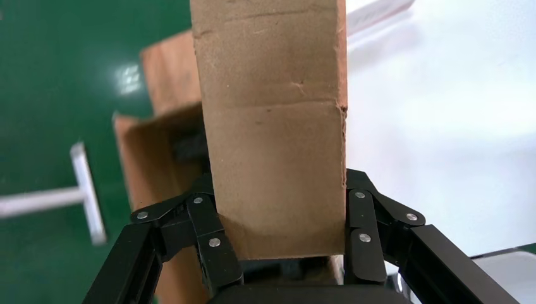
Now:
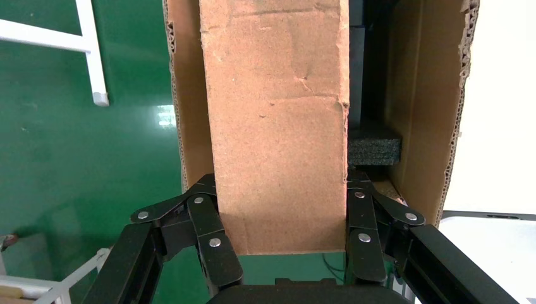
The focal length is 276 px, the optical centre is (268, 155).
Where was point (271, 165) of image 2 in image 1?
moved
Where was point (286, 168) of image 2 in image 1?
moved
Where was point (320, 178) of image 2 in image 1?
moved
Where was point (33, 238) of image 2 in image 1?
out of view
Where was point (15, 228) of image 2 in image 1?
out of view
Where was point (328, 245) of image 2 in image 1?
on the gripper
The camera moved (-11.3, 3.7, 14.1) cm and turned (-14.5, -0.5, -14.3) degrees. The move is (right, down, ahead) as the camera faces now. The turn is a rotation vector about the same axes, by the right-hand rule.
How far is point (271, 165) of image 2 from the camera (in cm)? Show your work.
Match in image 1: it moved, so can't triangulate
Depth by eye ≈ 11.4 cm
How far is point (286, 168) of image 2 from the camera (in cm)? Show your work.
Match in image 1: it moved, so can't triangulate
Depth by eye ≈ 11.4 cm
